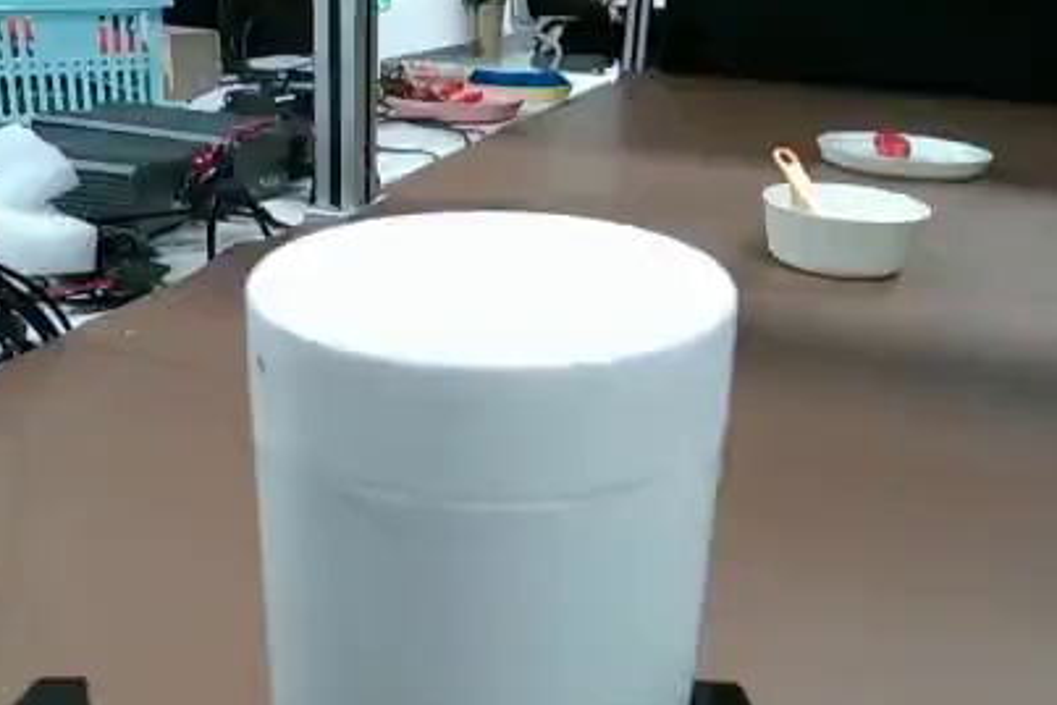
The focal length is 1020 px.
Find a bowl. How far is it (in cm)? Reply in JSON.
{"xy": [858, 239], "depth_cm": 71.1}
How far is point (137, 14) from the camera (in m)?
1.194
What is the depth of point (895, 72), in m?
1.711
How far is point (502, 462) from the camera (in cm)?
10.5
